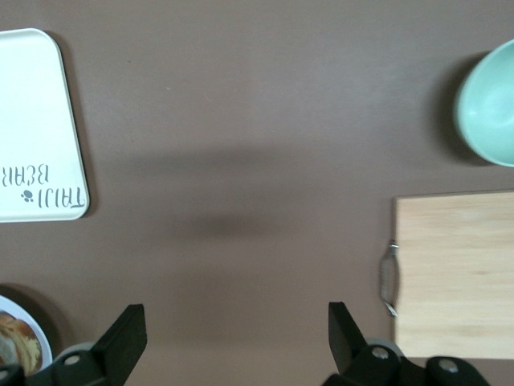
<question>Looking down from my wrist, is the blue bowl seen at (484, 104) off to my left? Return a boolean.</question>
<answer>false</answer>
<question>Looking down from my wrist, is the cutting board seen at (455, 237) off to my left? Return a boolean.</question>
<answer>false</answer>
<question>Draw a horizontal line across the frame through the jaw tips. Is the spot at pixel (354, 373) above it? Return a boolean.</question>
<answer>False.</answer>
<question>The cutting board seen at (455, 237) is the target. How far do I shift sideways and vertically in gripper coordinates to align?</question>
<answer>You'd move 26.9 centimetres right and 2.4 centimetres down.</answer>
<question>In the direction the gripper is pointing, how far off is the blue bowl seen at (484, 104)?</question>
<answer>21.2 centimetres ahead.</answer>
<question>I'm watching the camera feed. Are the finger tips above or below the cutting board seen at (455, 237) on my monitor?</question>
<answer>The finger tips appear below the cutting board seen at (455, 237) in the image.</answer>
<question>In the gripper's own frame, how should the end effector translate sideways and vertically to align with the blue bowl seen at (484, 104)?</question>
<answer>Move the gripper 27.8 centimetres right and 14.1 centimetres up.</answer>
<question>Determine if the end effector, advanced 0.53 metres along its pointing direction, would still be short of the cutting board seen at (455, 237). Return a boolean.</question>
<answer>false</answer>
